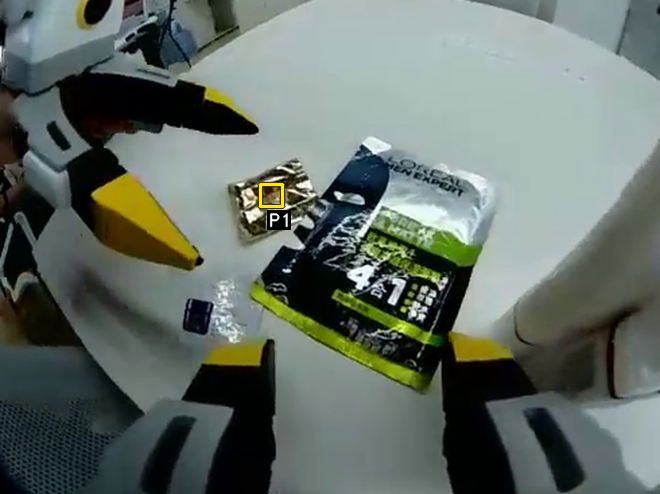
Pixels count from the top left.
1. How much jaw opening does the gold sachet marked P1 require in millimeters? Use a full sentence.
The breadth of the gold sachet marked P1 is about 63 millimeters.
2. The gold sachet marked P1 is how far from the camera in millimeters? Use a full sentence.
The gold sachet marked P1 appears at a camera distance of 208 millimeters.
